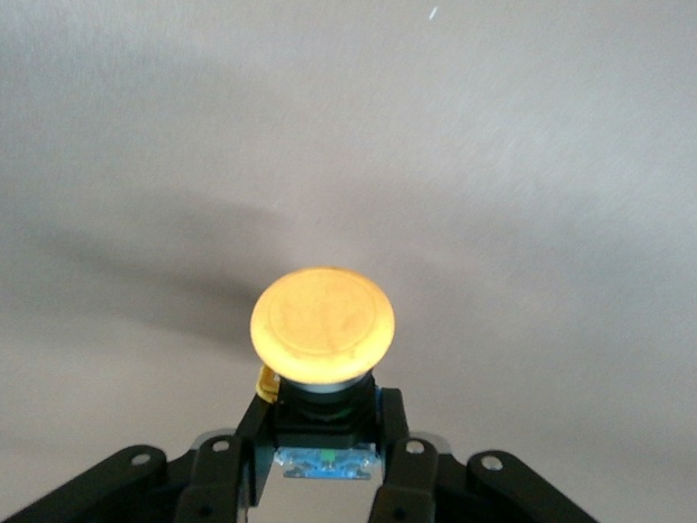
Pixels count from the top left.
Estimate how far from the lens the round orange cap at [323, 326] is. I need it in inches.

4.3 in.

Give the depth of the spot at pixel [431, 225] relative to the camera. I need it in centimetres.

21.8 cm.

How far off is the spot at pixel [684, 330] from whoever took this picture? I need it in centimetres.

24.7 cm.

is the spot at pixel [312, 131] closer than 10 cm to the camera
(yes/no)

No.

